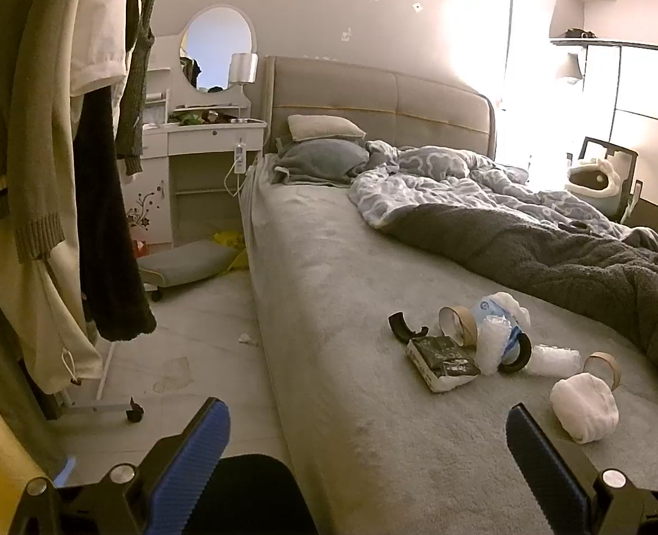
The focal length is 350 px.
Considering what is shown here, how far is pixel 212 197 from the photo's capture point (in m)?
1.78

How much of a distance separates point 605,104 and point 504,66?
80.2 cm

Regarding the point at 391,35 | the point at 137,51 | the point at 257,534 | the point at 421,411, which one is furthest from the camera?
the point at 391,35

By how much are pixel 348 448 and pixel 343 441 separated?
0.051 ft

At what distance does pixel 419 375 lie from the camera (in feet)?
1.11

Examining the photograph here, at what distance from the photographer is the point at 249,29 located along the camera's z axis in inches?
62.21

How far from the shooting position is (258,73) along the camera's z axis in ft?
5.42

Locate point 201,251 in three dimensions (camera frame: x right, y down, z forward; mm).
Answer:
(-583, -82, 1508)

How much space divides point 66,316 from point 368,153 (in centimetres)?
140.5

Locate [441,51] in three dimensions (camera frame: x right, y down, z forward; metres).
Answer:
(0.695, -1.473, 1.912)

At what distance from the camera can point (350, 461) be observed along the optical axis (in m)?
0.29

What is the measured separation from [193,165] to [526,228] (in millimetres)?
1599

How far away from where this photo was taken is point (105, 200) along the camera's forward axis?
1.685 feet

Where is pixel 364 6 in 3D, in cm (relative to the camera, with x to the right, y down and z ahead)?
(16.1, -162.8, 169.0)

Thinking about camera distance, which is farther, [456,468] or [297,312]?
[297,312]

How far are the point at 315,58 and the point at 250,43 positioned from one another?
0.39 meters

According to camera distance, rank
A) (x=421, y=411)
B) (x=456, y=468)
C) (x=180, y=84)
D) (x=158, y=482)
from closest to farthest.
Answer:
(x=158, y=482) → (x=456, y=468) → (x=421, y=411) → (x=180, y=84)

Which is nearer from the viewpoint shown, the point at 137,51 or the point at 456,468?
the point at 456,468

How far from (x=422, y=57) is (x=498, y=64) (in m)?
0.66

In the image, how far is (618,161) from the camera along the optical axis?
160.0cm

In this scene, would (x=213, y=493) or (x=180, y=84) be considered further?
(x=180, y=84)

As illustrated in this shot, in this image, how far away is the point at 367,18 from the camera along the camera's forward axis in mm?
1726

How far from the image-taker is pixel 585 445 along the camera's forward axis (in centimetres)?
22.5
